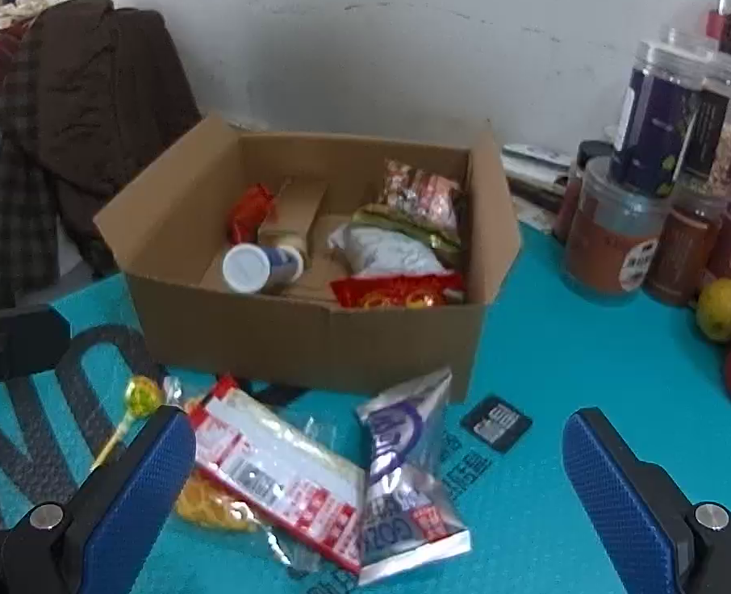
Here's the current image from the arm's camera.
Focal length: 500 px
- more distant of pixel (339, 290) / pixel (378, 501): pixel (339, 290)
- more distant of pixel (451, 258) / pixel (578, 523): pixel (451, 258)
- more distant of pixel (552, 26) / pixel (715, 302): pixel (552, 26)
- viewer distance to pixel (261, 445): 25.9 cm
